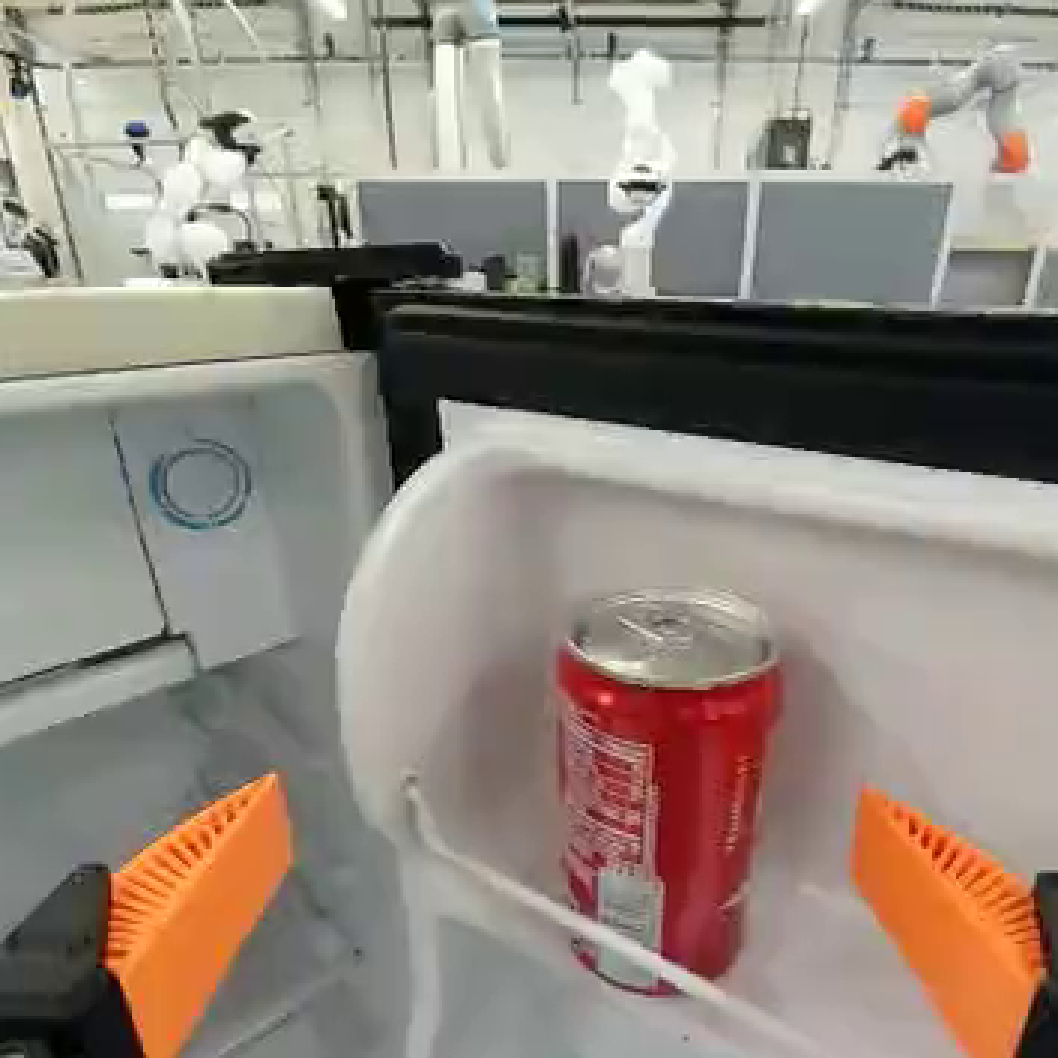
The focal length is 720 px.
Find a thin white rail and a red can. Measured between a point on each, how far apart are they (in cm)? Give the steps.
Thin white rail: pixel (614, 936), depth ~ 18.5 cm
Red can: pixel (670, 787), depth ~ 16.5 cm
Difference across the image ~ 4.5 cm
Depth difference = 18.5 - 16.5 = 2.0 cm
Distance = sqrt(difference across the image**2 + depth difference**2) = sqrt(4.5**2 + 2.0**2) = 4.9 cm
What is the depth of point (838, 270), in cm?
322.7
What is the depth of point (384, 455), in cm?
27.1
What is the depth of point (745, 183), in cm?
306.4
